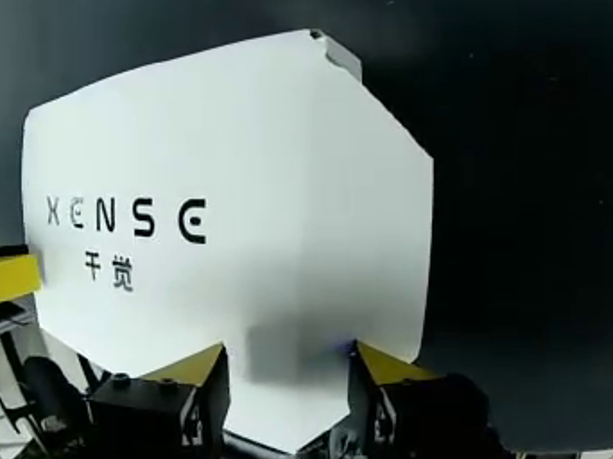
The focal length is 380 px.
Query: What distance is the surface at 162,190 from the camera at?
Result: The camera is 133 millimeters from the surface at 162,190.
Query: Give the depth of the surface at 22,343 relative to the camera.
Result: About 2236 millimeters from the camera.
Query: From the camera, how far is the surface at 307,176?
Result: Maybe 109 millimeters.
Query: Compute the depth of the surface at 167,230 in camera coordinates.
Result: The surface at 167,230 sits about 134 millimeters away.
